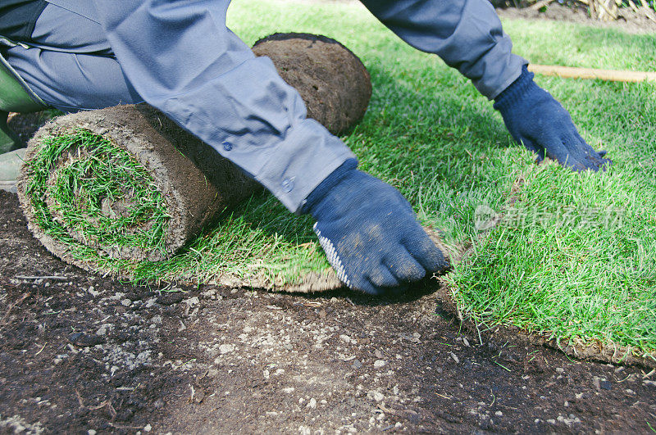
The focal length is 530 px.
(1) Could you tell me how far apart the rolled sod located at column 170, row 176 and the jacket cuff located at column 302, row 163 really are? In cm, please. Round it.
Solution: 17
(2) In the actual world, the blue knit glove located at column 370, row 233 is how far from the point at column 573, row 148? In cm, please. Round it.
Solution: 42
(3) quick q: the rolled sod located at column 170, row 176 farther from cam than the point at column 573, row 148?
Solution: No.
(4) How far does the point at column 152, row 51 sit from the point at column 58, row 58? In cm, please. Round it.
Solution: 28
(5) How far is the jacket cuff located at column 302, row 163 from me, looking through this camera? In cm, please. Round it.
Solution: 54
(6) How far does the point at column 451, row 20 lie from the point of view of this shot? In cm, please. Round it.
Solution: 79
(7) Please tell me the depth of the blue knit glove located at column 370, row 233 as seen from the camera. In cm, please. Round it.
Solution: 57
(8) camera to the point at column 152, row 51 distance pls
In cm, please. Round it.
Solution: 52
